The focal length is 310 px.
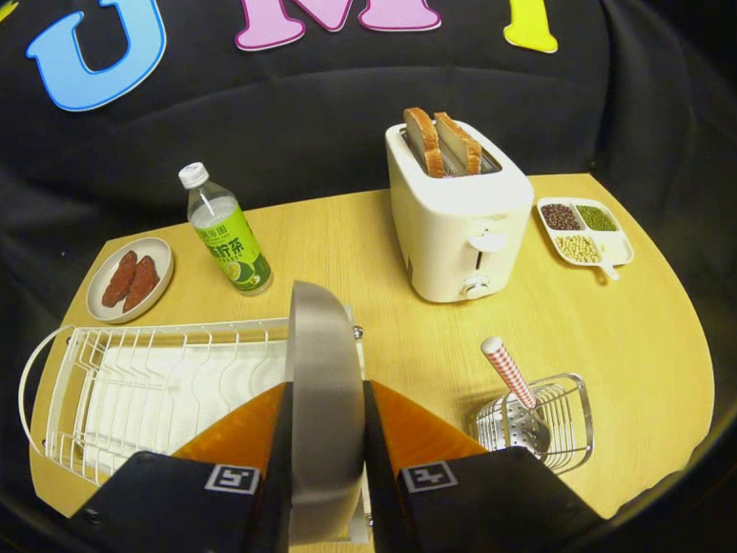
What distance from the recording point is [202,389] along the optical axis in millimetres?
295

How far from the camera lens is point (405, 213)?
13.03 inches

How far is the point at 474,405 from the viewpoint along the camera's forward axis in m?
0.274

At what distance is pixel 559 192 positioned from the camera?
481 millimetres

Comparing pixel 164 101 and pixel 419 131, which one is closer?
pixel 419 131

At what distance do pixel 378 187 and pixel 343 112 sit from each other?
0.188 metres

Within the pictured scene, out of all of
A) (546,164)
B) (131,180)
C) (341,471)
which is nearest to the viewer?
(341,471)

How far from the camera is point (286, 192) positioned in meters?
0.565

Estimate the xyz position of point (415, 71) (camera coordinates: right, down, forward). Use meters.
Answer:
(0.093, -0.394, 0.418)

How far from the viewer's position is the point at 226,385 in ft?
0.980

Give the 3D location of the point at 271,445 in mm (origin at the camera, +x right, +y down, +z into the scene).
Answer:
(-30, 64, 85)

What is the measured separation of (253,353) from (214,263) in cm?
19.6

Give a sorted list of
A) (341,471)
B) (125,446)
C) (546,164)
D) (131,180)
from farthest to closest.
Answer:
(546,164), (131,180), (125,446), (341,471)

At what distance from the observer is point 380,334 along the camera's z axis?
34.4 centimetres

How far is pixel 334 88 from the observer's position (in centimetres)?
41.9

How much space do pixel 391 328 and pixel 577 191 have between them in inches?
18.46

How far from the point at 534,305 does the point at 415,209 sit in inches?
8.04

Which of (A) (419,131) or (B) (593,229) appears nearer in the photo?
(A) (419,131)

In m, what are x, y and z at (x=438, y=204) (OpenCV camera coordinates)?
(0.058, -0.067, 0.247)

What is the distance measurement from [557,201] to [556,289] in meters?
0.193

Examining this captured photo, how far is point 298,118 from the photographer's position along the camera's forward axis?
45.1 centimetres

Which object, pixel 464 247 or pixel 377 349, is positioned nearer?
pixel 464 247

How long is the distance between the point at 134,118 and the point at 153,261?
0.998ft
